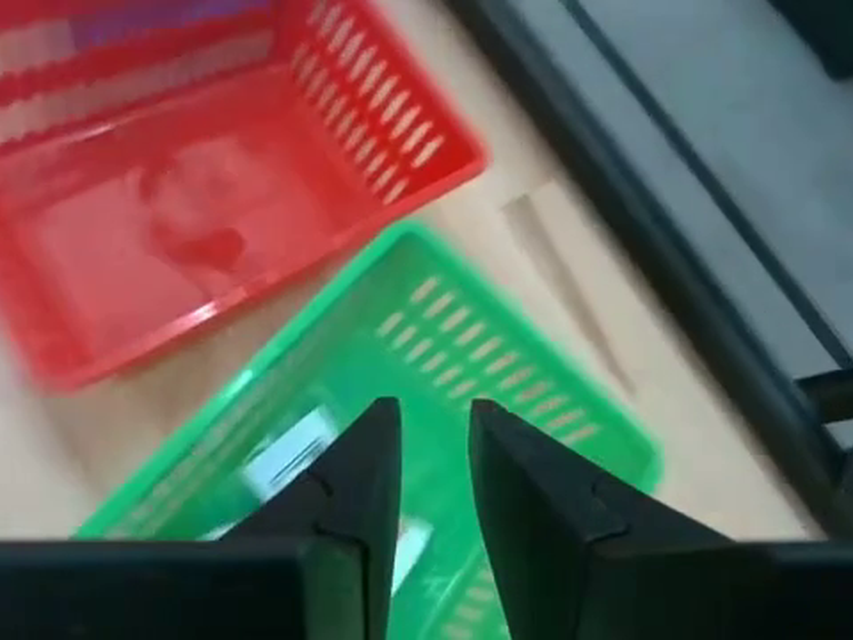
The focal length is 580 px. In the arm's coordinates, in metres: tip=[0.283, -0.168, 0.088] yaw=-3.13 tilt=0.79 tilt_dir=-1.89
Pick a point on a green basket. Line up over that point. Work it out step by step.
Green basket: pixel (409, 335)
Where the gripper would land: (318, 476)
Gap right in the image ≈ 0.028 m
Gap up in the image ≈ 0.048 m
Image right, in the arm's axes = (cos(yaw), sin(yaw)) = (cos(-3.13), sin(-3.13)) = (-1.000, -0.012)
Image up, in the arm's axes = (-sin(yaw), cos(yaw)) = (0.012, -1.000)
Move = gap right × image right + gap up × image up = 0.028 × (-1.000, -0.012) + 0.048 × (0.012, -1.000) = (-0.027, -0.048) m
New position = tip + move = (0.283, -0.168) + (-0.027, -0.048) = (0.256, -0.216) m
Length of the move = √((-0.027)² + (-0.048)²) = 0.055 m
Already lined up (within 0.02 m)? 0.055 ≥ 0.02, so no
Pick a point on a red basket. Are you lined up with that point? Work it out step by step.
Red basket: pixel (160, 148)
Where the gripper would land: (318, 476)
Gap right in the image ≈ -0.067 m
Gap up in the image ≈ 0.117 m
Image right, in the arm's axes = (cos(yaw), sin(yaw)) = (cos(-3.13), sin(-3.13)) = (-1.000, -0.012)
Image up, in the arm's axes = (-sin(yaw), cos(yaw)) = (0.012, -1.000)
Move = gap right × image right + gap up × image up = -0.067 × (-1.000, -0.012) + 0.117 × (0.012, -1.000) = (0.068, -0.116) m
New position = tip + move = (0.283, -0.168) + (0.068, -0.116) = (0.351, -0.284) m
Length of the move = √(0.068² + (-0.116)²) = 0.134 m
Lined up (within 0.02 m)? 0.134 ≥ 0.02, so no
